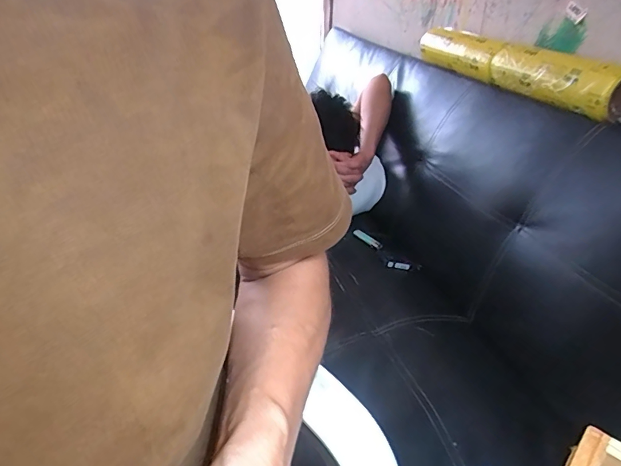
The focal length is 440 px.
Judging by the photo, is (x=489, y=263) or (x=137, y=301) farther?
(x=489, y=263)

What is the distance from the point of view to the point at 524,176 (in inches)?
34.38

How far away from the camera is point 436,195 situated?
3.535 feet

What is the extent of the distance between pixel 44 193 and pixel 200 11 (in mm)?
97

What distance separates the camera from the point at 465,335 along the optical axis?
2.681 feet

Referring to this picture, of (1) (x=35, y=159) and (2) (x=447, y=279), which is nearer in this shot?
(1) (x=35, y=159)

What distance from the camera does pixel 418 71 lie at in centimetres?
130.1

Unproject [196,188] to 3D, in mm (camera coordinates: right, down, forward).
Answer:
(-49, -19, 199)

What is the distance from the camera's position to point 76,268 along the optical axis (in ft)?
0.531

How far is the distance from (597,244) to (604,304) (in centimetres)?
9.7

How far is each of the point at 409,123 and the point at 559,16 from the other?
461mm

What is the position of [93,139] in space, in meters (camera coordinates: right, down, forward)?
(-0.076, -0.033, 0.163)

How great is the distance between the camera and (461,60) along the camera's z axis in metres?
1.122

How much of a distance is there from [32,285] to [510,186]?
90.6cm

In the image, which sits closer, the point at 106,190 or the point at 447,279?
the point at 106,190

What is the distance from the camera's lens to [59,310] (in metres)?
0.160

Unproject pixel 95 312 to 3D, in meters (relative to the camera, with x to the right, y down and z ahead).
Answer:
(-0.077, 0.029, 0.168)

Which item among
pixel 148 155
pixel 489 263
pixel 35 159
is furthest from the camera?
pixel 489 263

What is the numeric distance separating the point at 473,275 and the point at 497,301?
88 millimetres

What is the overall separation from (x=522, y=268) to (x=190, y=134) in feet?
2.593

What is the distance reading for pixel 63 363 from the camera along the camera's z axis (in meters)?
0.163

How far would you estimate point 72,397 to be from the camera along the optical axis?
0.167 meters

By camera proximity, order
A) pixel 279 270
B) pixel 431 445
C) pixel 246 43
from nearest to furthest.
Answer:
1. pixel 246 43
2. pixel 279 270
3. pixel 431 445
